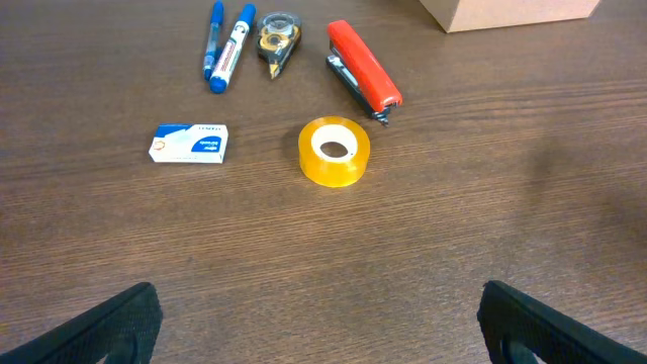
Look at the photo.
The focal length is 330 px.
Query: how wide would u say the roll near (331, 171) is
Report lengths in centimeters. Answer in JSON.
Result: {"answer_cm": 5.1}
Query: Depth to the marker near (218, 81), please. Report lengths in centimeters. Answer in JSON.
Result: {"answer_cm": 28.8}
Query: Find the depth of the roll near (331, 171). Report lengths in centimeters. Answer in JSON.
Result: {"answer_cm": 23.6}
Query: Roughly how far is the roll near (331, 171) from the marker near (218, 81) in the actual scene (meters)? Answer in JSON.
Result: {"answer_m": 0.137}
